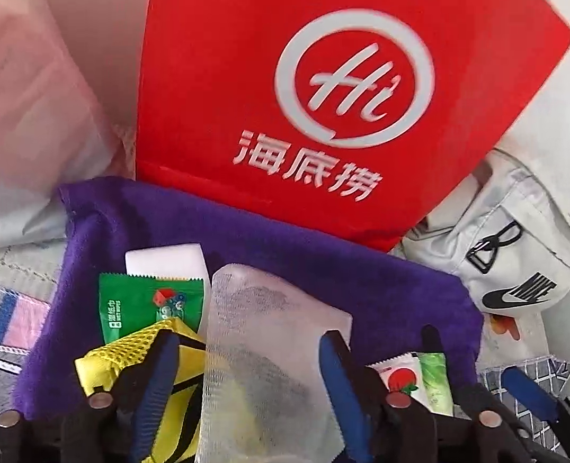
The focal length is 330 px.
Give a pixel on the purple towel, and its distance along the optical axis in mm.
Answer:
(387, 290), 280 mm

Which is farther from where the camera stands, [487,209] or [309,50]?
[487,209]

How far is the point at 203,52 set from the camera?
0.144 meters

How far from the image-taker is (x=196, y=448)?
12.6cm

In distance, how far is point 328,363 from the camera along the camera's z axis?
10.7 cm

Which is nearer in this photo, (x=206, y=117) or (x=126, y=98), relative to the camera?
(x=206, y=117)

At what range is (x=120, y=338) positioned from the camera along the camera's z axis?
13.3 cm

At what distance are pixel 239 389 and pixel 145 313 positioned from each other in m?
0.061

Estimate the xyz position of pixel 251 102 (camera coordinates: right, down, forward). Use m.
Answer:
(-0.017, -0.071, 0.168)

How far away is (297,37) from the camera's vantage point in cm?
13.7

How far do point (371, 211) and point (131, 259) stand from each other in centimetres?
17.0

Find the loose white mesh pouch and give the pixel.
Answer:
(265, 364)

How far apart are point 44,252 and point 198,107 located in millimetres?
152

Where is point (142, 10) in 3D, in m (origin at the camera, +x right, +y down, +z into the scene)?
(-0.104, -0.176, 0.193)

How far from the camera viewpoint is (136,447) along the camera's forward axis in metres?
0.060

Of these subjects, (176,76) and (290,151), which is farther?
(290,151)

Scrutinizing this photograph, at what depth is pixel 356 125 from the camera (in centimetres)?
17.9

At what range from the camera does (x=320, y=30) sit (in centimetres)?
13.3

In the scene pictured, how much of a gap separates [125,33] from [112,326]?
223 mm
